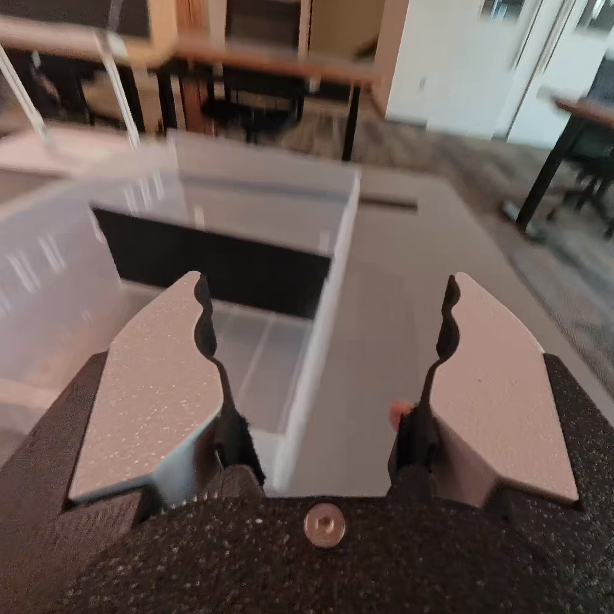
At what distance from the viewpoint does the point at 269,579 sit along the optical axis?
0.154ft

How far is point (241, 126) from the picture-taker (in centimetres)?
163.7

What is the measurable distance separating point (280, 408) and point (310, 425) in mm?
25

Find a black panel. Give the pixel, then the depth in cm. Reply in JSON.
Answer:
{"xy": [211, 258], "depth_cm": 27.9}

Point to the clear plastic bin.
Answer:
(320,324)

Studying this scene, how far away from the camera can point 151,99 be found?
371.5 centimetres

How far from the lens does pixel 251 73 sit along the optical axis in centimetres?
161.4

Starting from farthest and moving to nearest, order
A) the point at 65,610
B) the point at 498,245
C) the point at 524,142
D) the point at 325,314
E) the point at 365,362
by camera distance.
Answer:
the point at 524,142 > the point at 498,245 > the point at 365,362 > the point at 325,314 > the point at 65,610

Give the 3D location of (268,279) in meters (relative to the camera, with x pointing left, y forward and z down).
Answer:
(0.031, 0.283, -0.025)

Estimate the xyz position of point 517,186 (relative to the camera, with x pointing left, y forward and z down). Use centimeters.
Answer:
(-189.5, 285.9, -109.3)

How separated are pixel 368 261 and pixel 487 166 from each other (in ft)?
11.658

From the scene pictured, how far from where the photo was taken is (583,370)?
0.981 feet

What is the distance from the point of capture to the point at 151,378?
0.082 meters

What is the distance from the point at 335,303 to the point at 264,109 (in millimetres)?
1604

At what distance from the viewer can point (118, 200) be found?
0.307 m

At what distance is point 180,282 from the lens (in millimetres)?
116

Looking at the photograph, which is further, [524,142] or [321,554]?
[524,142]

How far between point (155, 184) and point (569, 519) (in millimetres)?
392

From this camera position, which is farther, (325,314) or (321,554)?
(325,314)
